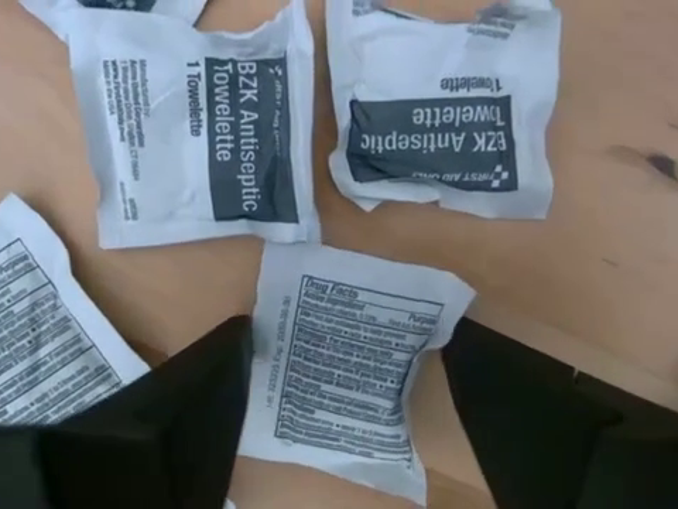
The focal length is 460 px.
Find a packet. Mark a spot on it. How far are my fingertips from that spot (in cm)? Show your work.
Where the fingertips would meet: at (352, 338), depth ≈ 11.0 cm
Packet: at (445, 85), depth ≈ 9.4 cm
Forward = object depth - fingertip depth = 9.4 - 11.0 = -1.6 cm
Right of the fingertips ≈ 1.8 cm
Down from the fingertips ≈ -5.5 cm
Distance = √(forward² + right² + down²) = √((-1.6)² + 1.8² + (-5.5)²) = 6.0 cm
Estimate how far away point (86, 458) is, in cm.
4.1
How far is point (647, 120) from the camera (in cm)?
10.4
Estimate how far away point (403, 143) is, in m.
0.098
